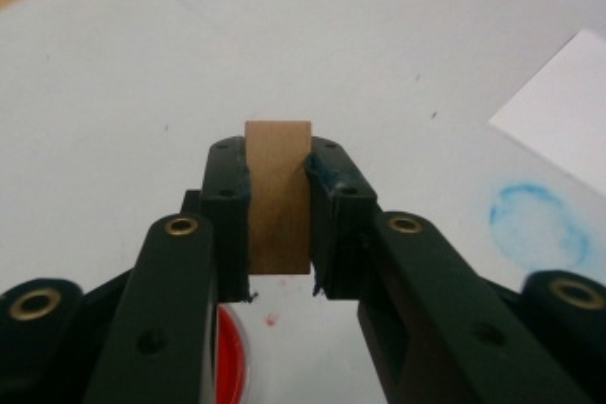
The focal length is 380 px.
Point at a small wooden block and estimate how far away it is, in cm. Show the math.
Position in the image: (276, 139)
Edges: (277, 121), (277, 273)
Size in the image = 273 - 121 = 152 px
True size ≈ 4.0 cm
Distance from the camera = focal length × true size / size in the image = 380 × 4.0 / 152 = 10.0 cm
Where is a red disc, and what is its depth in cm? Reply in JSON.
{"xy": [231, 348], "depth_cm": 16.3}
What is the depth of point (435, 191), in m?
0.204
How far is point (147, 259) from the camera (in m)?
0.067
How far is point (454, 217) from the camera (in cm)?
19.7
